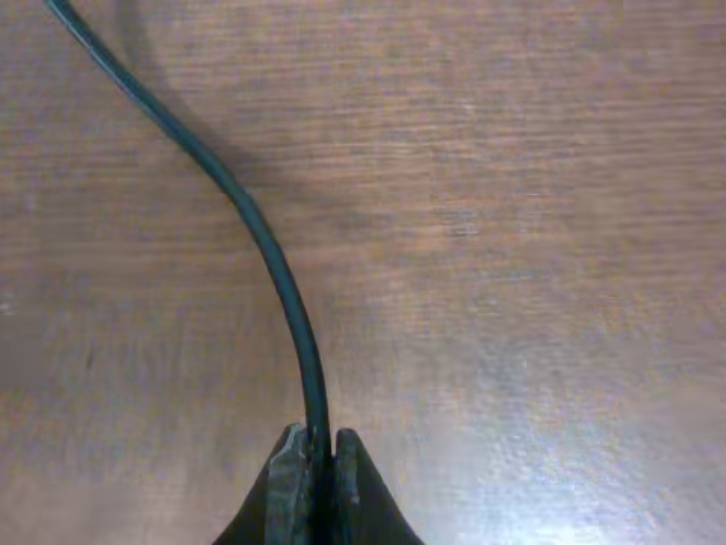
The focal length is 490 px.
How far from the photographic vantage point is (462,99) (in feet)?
0.45

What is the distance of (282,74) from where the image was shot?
0.443 ft

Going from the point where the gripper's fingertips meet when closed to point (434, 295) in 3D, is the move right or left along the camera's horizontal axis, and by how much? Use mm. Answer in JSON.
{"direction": "right", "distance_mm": 26}

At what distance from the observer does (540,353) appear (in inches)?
5.19

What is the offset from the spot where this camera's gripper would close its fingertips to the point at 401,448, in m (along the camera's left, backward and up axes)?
(-0.017, -0.033, -0.011)

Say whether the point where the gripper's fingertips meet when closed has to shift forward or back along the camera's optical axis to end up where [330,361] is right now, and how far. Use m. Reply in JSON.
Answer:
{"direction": "forward", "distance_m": 0.034}

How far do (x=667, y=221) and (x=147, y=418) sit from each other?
0.15 metres

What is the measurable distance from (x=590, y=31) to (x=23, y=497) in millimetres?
199

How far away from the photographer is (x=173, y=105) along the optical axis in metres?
0.13

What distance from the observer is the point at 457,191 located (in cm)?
13.5

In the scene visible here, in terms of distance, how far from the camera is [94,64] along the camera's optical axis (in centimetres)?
13.3

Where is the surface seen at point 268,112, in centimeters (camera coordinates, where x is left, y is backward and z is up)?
(2.6, -13.4, 4.4)

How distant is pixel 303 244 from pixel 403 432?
56mm

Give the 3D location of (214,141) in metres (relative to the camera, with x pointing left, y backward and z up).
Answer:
(0.041, -0.132, 0.036)

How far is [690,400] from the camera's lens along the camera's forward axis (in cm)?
13.3

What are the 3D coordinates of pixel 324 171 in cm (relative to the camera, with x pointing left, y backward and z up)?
(1.1, -13.3, 2.7)

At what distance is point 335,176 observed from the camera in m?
0.13

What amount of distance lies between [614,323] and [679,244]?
0.092ft

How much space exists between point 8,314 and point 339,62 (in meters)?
0.11

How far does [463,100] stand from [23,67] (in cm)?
12.4

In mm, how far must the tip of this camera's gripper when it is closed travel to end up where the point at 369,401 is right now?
35

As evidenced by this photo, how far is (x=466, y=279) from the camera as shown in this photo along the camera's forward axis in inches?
5.22
